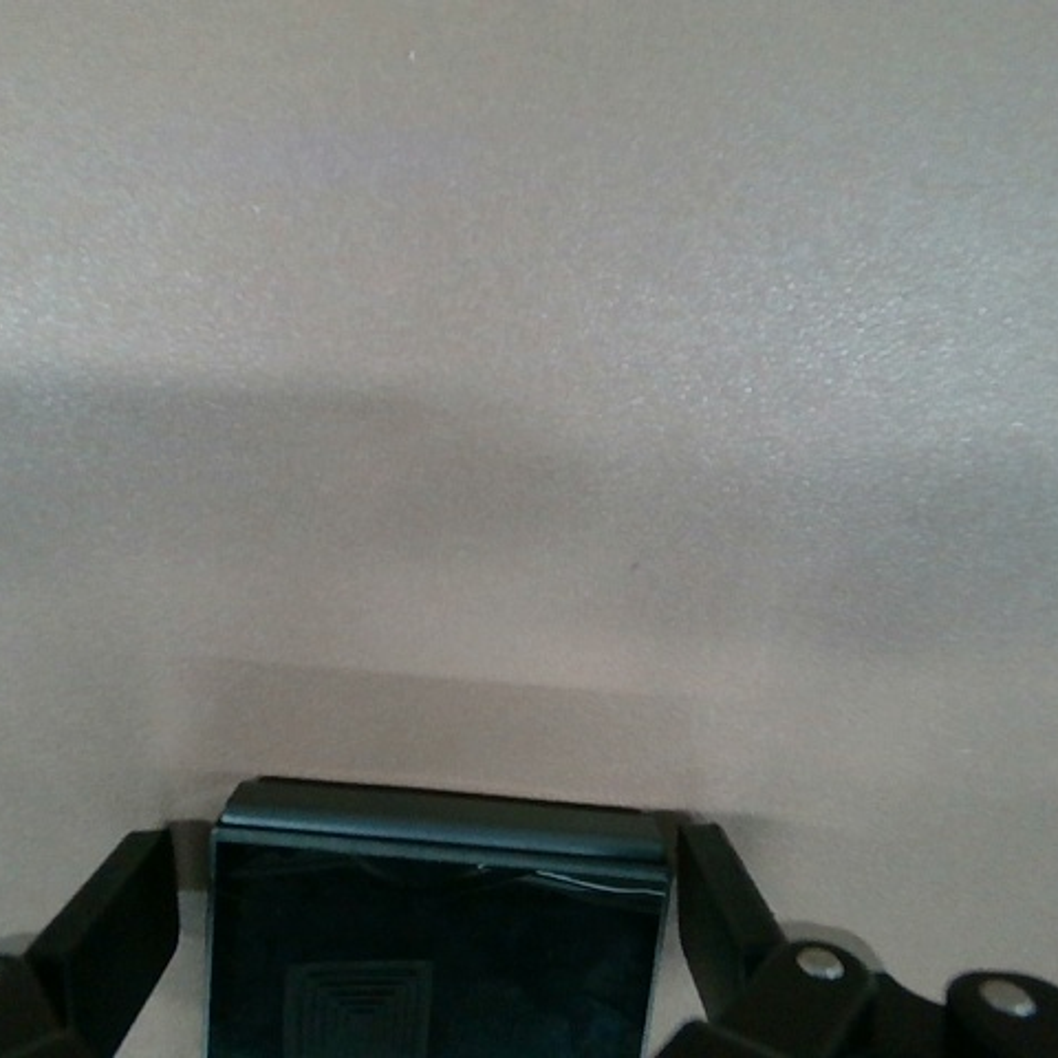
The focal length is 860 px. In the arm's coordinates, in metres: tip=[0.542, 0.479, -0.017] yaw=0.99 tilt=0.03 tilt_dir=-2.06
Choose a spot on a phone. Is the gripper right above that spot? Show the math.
Phone: pixel (435, 937)
Spot straight below the gripper: (427, 842)
Offset right in the image ~ 0.003 m
Offset up in the image ~ 0.001 m
Image right, in the arm's axes = (cos(yaw), sin(yaw)) = (cos(0.99), sin(0.99)) = (0.549, 0.836)
Image up, in the arm's axes = (-sin(yaw), cos(yaw)) = (-0.836, 0.549)
Move = offset right * image right + offset up * image up = 0.003 * (0.549, 0.836) + 0.001 * (-0.836, 0.549) = (0.001, 0.003) m
Goal = tip + move = (0.542, 0.479) + (0.001, 0.003) = (0.543, 0.482) m
Length of the move = sqrt(0.001**2 + 0.003**2) = 0.003 m
Lined up (within 0.02 m)? 0.003 < 0.02, so yes
